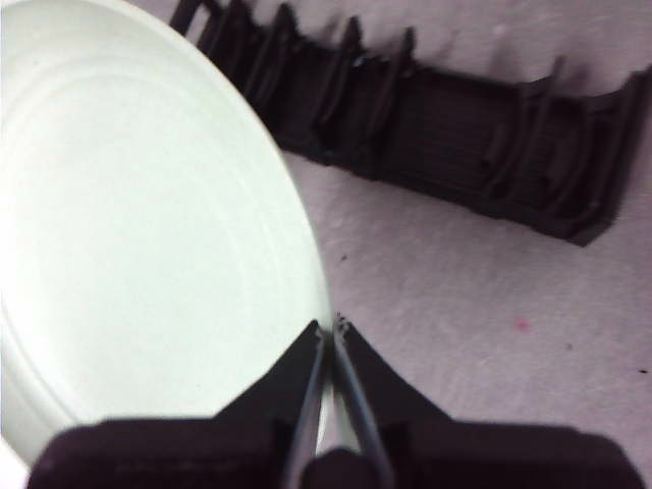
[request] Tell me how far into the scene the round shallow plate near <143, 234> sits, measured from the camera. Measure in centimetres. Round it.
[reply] The distance from the camera to the round shallow plate near <143, 234> is 17 cm.
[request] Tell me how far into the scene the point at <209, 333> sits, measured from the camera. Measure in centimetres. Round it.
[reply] The distance from the camera to the point at <209, 333> is 17 cm.
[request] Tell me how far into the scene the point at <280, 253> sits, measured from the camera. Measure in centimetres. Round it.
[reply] The distance from the camera to the point at <280, 253> is 15 cm.
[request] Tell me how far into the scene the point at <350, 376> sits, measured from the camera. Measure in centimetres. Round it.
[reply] The distance from the camera to the point at <350, 376> is 10 cm.
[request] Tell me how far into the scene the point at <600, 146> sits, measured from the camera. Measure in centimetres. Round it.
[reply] The distance from the camera to the point at <600, 146> is 34 cm.
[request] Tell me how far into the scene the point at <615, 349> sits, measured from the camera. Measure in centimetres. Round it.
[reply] The distance from the camera to the point at <615, 349> is 36 cm.
